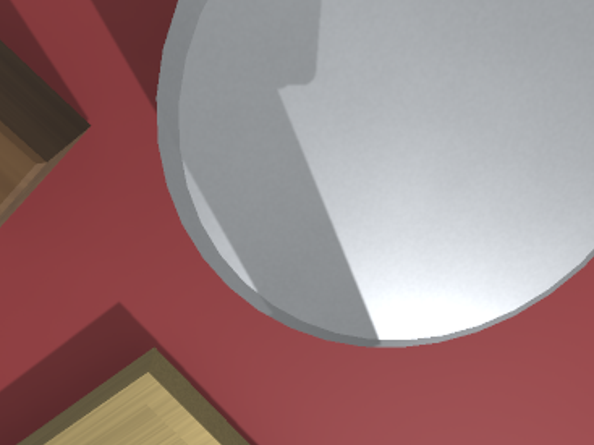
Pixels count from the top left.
I want to know how far the surface at (25, 206) is from the can located at (418, 88). In centimetres, please.
9.0 centimeters

depth from camera for the can located at (418, 88)
In centimetres, please.
9.9 centimeters

Out of the surface at (530, 241) and the surface at (104, 403), which is closer in?
The surface at (530, 241)

The surface at (25, 206) is how far from the camera (centimetres)?
13.4 centimeters

